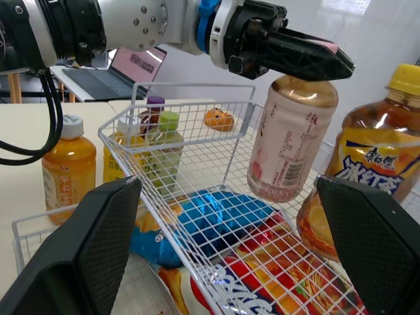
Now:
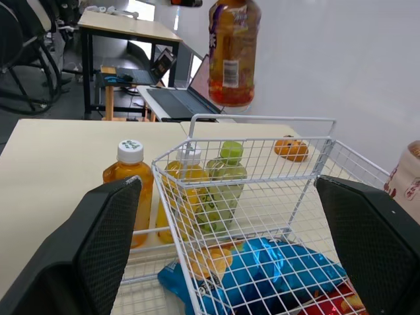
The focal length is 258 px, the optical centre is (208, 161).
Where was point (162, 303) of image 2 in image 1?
hidden
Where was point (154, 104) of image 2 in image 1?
[73, 85]
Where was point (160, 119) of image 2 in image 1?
[83, 101]
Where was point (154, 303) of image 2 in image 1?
hidden
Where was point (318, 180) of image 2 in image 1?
on the gripper
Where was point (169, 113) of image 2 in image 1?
[92, 95]
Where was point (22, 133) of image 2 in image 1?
out of view
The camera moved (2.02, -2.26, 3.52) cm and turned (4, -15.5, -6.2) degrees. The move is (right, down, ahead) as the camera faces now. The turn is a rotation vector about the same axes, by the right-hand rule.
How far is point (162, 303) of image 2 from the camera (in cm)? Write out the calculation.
Match in image 1: hidden, so can't triangulate
Depth by eye ≈ 32.2 cm
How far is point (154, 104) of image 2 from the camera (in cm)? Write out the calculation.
Match in image 1: (73, 85)
Lens distortion: small
Without the rotation = (73, 85) rotated by (-4, 15.5, 6.2) degrees = (161, 101)
Shift in x = 161 − 154 = 7 px, too small to triangulate
Depth by eye ≈ 109.2 cm
